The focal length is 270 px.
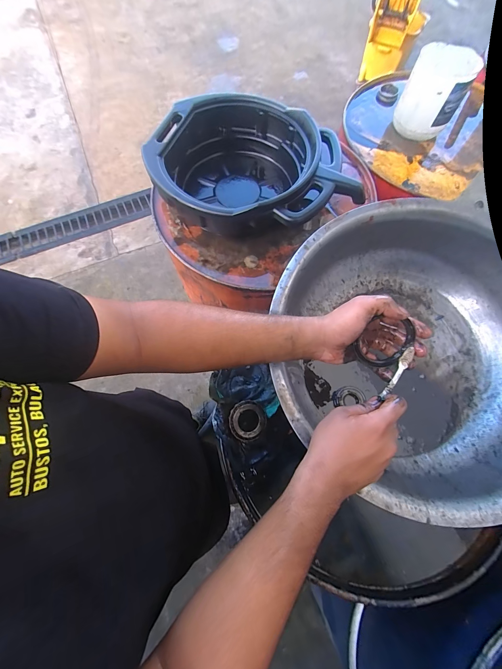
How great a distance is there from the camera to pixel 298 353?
0.36m

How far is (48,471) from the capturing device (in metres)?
0.18

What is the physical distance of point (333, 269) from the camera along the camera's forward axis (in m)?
0.58

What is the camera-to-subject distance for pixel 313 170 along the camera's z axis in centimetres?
59.0

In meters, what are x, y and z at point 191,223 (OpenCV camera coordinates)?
(-0.146, -0.274, 0.670)

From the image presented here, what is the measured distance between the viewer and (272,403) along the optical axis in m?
0.52

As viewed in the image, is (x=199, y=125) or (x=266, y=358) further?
(x=199, y=125)

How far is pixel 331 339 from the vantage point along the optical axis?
13.58 inches

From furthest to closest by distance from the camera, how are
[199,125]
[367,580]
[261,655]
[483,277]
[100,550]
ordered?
1. [199,125]
2. [483,277]
3. [367,580]
4. [261,655]
5. [100,550]

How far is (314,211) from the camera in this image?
1.881 feet

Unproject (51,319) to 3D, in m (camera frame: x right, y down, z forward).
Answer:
(-0.146, -0.011, 0.197)

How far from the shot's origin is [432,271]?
0.59 meters

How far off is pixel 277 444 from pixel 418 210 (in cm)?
50.5

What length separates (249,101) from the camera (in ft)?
2.26

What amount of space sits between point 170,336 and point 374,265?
0.49m

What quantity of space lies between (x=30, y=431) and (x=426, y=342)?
26.01 inches

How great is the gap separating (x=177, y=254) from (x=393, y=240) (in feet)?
1.55

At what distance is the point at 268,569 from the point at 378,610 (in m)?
0.61

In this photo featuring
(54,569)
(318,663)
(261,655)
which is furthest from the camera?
(318,663)

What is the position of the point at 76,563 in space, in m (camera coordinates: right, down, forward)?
(-0.115, 0.151, 0.179)

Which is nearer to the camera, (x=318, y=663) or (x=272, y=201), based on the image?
(x=272, y=201)

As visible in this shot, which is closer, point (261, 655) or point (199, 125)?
point (261, 655)

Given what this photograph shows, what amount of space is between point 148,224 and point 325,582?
191.3cm
